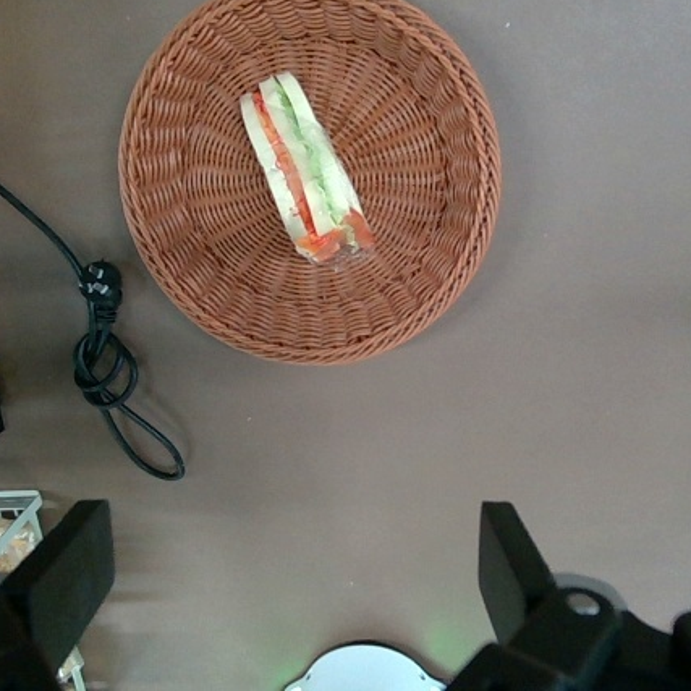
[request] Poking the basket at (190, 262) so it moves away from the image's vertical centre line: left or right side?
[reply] Right.
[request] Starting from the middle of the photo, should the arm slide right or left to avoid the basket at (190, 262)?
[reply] Right.
